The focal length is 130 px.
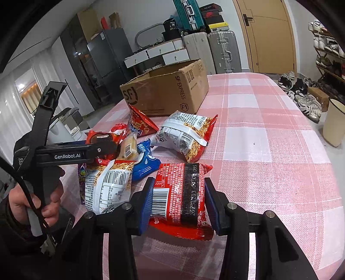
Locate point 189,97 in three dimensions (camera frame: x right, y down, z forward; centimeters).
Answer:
(2.1, -10.3, 25.1)

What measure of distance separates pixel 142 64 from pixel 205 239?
7.988ft

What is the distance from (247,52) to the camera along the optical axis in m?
1.482

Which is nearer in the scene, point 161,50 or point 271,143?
point 271,143

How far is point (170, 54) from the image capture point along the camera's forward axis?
4.741 ft

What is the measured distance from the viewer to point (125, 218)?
64 millimetres

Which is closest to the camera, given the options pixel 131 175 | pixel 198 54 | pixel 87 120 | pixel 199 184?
pixel 199 184

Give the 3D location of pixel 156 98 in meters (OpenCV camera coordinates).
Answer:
(-0.049, -0.115, 0.283)

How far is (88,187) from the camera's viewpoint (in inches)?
5.19

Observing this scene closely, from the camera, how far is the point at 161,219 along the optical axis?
0.300 feet

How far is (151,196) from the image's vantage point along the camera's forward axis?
9.6 centimetres

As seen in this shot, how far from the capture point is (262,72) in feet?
5.376

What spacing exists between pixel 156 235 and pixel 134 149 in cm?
11.9

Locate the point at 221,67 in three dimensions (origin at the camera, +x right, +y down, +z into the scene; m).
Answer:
(0.560, -1.061, 1.416)

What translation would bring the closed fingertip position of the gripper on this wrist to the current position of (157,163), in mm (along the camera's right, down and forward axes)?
(-31, -15, 66)

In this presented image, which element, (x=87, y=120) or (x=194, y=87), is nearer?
(x=194, y=87)

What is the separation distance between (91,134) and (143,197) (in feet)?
0.629

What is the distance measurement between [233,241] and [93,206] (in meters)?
0.144

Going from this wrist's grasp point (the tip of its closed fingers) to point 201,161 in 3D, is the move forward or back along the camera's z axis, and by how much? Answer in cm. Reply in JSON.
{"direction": "forward", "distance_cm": 5.9}

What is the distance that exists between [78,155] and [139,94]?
0.727 ft

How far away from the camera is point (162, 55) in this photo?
4.836 ft

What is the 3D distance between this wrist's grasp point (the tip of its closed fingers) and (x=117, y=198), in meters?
0.071

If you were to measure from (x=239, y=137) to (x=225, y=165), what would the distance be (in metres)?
0.061

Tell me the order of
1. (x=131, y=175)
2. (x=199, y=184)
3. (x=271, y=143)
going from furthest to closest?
(x=271, y=143) > (x=131, y=175) > (x=199, y=184)

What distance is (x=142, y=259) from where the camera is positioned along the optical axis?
0.107 metres

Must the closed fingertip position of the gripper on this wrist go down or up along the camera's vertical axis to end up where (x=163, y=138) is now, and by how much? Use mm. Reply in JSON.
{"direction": "up", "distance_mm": 53}

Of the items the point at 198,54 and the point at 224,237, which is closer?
the point at 224,237
